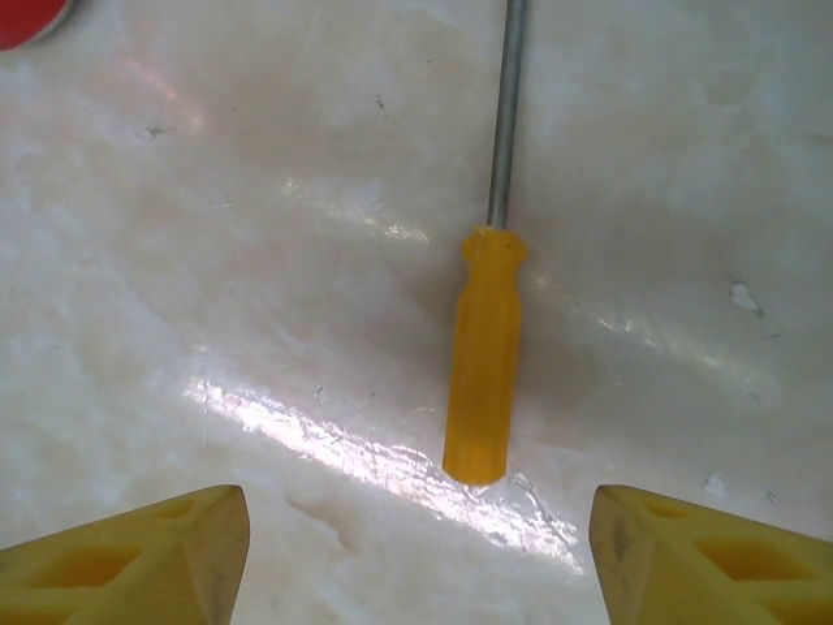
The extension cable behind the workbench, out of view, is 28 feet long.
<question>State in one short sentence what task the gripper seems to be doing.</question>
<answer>The gripper seems to be moving in to pick up a screwdriver.</answer>
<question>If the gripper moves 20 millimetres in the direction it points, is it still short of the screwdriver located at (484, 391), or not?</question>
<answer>Yes</answer>
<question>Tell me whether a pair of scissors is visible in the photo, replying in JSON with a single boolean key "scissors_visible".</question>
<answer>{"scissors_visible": false}</answer>
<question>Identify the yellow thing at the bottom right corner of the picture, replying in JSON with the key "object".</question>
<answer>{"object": "gripper finger"}</answer>
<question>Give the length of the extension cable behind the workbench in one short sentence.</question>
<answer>The extension cable is 28 feet long.</answer>
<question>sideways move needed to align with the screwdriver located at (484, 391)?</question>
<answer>17 millimetres right</answer>
